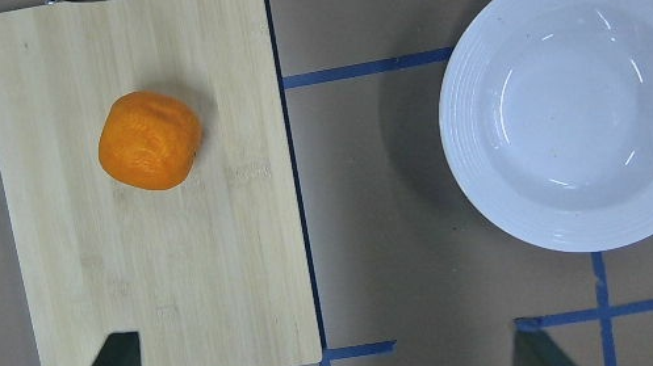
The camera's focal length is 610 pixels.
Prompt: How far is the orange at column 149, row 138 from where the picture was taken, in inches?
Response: 17.5 in

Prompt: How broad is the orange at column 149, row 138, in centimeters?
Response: 7.2 cm

